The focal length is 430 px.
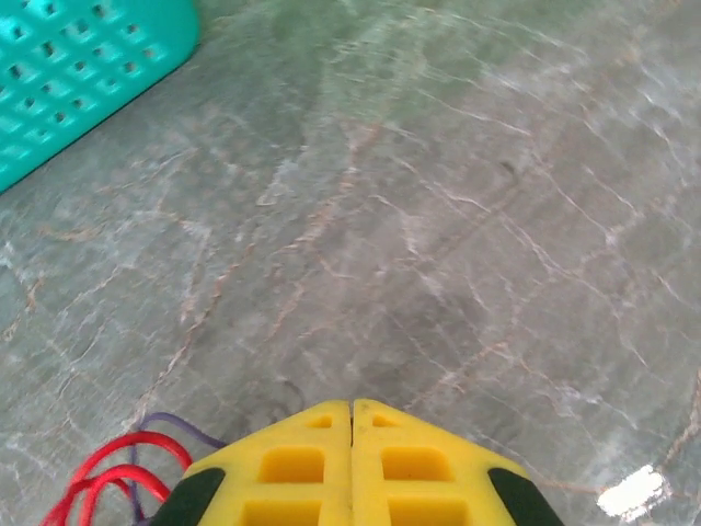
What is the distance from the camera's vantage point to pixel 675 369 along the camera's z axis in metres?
0.13

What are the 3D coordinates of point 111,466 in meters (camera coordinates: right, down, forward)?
(-0.087, 0.074, 0.151)

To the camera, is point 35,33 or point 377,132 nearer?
point 35,33

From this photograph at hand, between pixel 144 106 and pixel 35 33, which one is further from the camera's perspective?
pixel 144 106

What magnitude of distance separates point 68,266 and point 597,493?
0.657 feet

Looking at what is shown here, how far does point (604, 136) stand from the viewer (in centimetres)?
14.0

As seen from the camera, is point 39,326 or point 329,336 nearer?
point 329,336

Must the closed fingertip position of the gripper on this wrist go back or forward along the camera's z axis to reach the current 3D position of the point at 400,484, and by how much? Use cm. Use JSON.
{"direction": "back", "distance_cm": 3.4}

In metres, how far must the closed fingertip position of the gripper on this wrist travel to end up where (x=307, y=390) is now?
0.05

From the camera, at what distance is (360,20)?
0.16 metres

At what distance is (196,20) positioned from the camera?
16.3 cm

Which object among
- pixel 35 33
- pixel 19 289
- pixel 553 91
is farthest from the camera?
pixel 19 289

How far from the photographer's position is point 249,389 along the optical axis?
0.483 feet

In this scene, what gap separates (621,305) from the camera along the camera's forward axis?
131mm

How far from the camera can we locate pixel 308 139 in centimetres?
15.8

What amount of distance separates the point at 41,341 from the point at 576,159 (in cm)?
20.7

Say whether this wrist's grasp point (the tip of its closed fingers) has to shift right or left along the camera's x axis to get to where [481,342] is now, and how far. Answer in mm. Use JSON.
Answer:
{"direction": "right", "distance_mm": 40}

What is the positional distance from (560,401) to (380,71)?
12.8 centimetres

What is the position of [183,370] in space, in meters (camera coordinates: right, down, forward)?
(-0.061, 0.040, 0.152)

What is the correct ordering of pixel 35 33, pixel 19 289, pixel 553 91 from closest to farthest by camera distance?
pixel 35 33 → pixel 553 91 → pixel 19 289

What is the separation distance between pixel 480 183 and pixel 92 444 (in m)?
0.17

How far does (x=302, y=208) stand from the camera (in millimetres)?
154

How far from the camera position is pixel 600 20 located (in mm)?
147

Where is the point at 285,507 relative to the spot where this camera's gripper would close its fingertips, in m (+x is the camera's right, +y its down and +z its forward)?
(-0.010, -0.001, -0.035)

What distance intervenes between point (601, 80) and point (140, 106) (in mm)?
174

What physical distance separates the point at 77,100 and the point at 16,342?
9.6cm

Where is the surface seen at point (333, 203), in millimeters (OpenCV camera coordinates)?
(-8, -20, 153)
